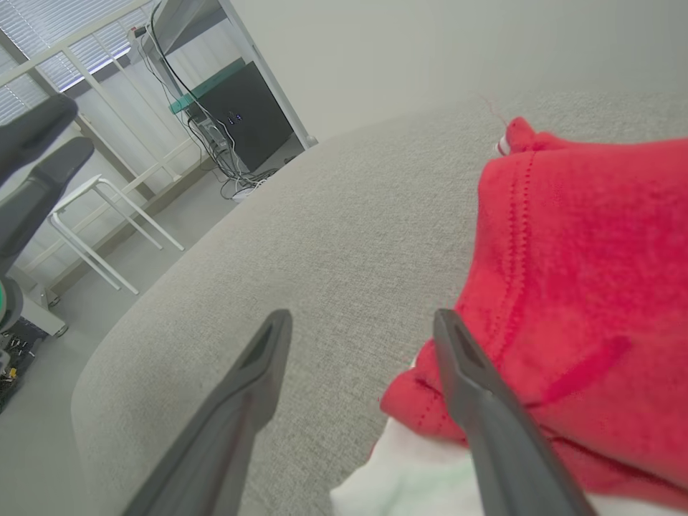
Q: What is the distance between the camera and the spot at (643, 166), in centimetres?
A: It's about 9 centimetres away.
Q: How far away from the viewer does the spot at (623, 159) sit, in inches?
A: I'd say 4 inches.
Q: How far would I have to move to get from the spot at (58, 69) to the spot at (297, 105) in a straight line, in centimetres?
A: Close to 250 centimetres.
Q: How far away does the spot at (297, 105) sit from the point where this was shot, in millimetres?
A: Roughly 1005 millimetres.
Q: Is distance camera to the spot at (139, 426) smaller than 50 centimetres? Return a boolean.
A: true
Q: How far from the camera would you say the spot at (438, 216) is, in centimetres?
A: Roughly 20 centimetres from the viewpoint.
